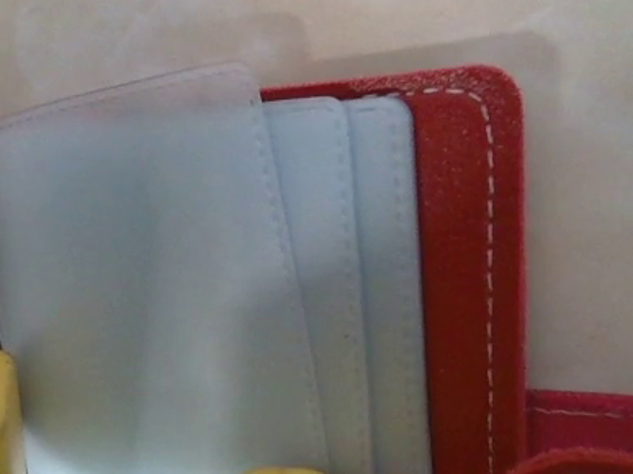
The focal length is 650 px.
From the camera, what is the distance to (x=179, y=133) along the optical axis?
0.284ft

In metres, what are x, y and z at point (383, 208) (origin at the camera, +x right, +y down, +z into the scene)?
(0.008, -0.004, 0.083)

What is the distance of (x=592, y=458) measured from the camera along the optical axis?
65 mm

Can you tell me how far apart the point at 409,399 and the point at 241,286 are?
27 mm

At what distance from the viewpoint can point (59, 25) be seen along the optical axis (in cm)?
10.2

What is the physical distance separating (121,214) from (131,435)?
0.033 m

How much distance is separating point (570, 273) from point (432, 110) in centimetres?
2.7

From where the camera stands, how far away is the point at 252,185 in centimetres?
8.5

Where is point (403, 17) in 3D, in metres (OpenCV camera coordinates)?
(0.011, -0.028, 0.085)

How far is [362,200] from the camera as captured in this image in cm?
8.4

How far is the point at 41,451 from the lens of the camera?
98mm

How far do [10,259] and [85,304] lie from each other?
14 mm

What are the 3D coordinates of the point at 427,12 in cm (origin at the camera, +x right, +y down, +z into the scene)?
(1.4, -2.9, 8.4)

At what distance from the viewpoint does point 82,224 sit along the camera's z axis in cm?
9.0

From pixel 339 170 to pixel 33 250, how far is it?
0.154 ft

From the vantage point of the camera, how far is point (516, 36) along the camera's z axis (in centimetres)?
8.1

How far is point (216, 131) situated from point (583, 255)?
0.049m

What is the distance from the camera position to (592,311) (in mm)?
82
